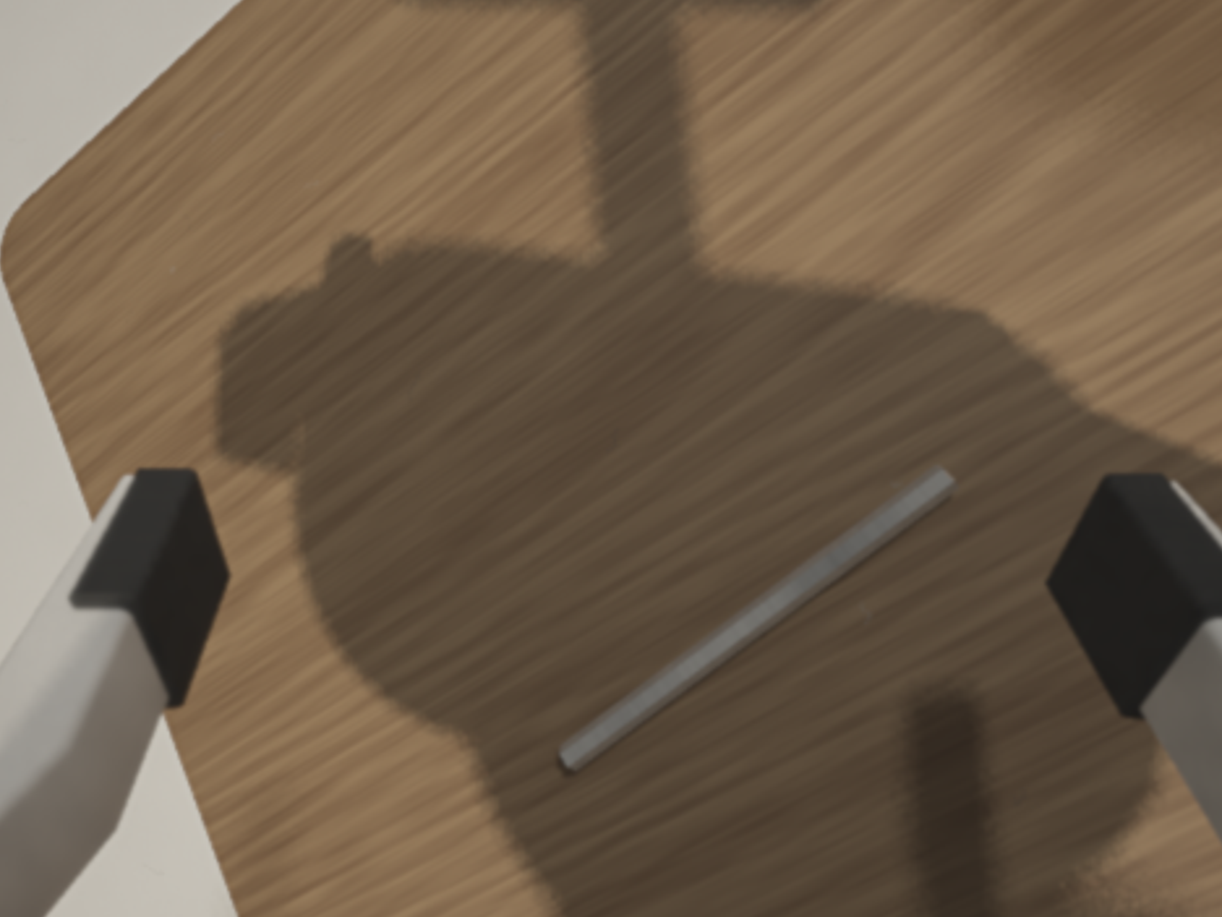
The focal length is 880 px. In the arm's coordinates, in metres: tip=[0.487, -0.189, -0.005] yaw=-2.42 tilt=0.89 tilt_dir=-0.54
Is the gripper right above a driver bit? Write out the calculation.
Driver bit: at (761, 615)
Spot straight below the gripper: (723, 540)
Gap right in the image ~ 0.006 m
Gap up in the image ~ -0.011 m
Image right, in the arm's axes = (cos(yaw), sin(yaw)) = (cos(-2.42), sin(-2.42)) = (-0.751, -0.661)
Image up, in the arm's axes = (-sin(yaw), cos(yaw)) = (0.661, -0.751)
Move = gap right * image right + gap up * image up = 0.006 * (-0.751, -0.661) + (-0.011) * (0.661, -0.751) = (-0.012, 0.004) m
Goal = tip + move = (0.487, -0.189) + (-0.012, 0.004) = (0.475, -0.185) m
Distance to move = sqrt((-0.012)**2 + 0.004**2) = 0.013 m
Lined up (within 0.02 m)? 0.013 < 0.02, so yes
